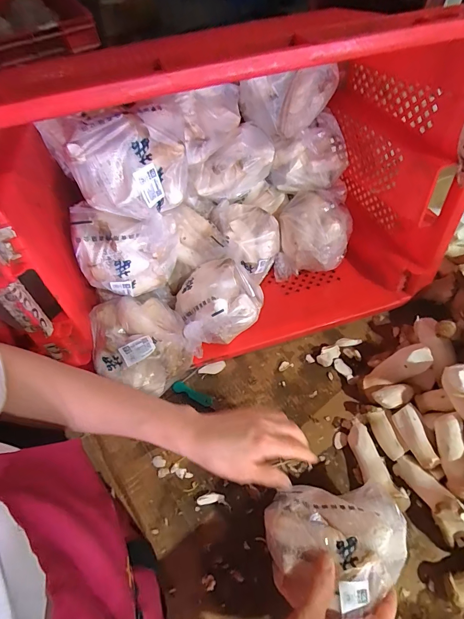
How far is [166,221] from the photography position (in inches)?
19.24

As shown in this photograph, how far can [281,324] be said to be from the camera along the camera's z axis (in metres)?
0.61

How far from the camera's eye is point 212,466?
374 millimetres

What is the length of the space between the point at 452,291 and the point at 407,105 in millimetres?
310

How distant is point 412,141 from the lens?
1.665 feet

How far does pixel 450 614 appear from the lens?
0.42 metres

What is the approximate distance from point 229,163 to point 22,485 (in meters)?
0.49

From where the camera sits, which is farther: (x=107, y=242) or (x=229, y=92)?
(x=229, y=92)

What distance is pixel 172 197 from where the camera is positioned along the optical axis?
1.534ft

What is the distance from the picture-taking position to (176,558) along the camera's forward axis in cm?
45.3

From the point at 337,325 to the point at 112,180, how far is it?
435 millimetres

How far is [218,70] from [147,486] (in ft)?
1.68

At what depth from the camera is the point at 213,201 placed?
2.024 feet

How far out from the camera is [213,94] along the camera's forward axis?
0.52 m

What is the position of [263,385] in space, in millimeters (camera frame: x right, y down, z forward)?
(53, 125, 582)

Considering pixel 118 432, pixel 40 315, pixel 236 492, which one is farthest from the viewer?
pixel 236 492

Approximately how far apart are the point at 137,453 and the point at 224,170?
18.10 inches

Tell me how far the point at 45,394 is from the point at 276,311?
0.40 m

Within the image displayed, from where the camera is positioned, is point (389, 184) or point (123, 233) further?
point (389, 184)

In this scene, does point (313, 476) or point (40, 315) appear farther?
point (313, 476)

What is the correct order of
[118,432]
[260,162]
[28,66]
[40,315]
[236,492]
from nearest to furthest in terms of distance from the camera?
[118,432] → [40,315] → [236,492] → [260,162] → [28,66]

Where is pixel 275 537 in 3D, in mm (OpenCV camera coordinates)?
(48, 251, 389)

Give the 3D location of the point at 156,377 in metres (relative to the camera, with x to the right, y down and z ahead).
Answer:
(-0.111, 0.100, 0.511)
